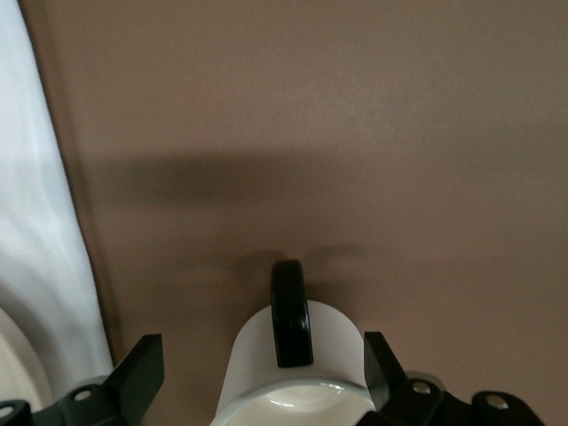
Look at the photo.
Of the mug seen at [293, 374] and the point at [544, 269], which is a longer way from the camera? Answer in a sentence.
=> Between the mug seen at [293, 374] and the point at [544, 269], the object deeper in the scene is the point at [544, 269].
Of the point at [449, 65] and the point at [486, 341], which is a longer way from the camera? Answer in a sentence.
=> Between the point at [449, 65] and the point at [486, 341], the object deeper in the scene is the point at [486, 341].
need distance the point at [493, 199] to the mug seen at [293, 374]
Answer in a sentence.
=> A straight line from the point at [493, 199] to the mug seen at [293, 374] would be 16.3 centimeters long.
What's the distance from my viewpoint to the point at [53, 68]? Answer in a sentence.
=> The camera depth at the point at [53, 68] is 19.6 centimeters.
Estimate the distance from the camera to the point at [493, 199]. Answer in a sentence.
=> The point at [493, 199] is at a depth of 21.5 centimeters.
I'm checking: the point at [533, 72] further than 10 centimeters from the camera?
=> yes
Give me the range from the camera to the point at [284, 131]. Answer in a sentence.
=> From the viewpoint of this photo, the point at [284, 131] is 20.5 centimeters away.
